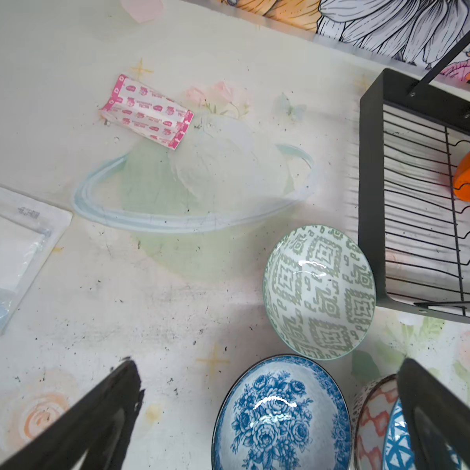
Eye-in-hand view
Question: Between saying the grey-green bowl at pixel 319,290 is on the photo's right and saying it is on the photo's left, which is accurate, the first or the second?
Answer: The first

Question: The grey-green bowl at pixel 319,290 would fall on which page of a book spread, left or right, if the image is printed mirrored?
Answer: Left

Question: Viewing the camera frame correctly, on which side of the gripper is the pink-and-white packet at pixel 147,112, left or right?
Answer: Left

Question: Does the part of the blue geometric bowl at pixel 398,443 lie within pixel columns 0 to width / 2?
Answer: No

